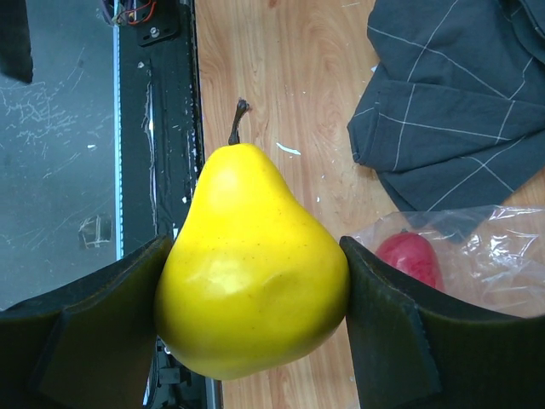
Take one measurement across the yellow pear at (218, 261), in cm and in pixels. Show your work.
Real span ~ 6.0 cm
Edges: (155, 303), (303, 208)
Apparent span = sqrt((303 - 155)**2 + (303 - 208)**2) = 176 px
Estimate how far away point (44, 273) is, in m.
0.475
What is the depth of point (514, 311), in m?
0.302
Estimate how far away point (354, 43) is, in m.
0.393
